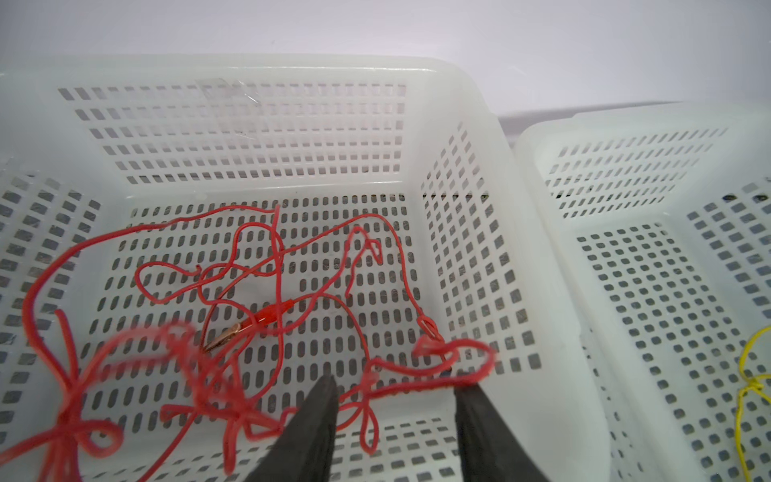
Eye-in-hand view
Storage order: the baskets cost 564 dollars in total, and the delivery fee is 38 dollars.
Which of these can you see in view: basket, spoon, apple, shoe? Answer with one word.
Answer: Basket
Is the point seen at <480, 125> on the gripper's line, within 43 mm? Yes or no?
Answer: no
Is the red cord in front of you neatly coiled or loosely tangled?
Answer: The red cord is loosely tangled.
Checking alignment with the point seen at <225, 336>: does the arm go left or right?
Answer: left
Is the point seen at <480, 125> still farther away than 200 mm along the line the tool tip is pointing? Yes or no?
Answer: no
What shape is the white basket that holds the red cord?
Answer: It is roughly rectangular with rounded corners.
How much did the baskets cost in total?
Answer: 564 dollars
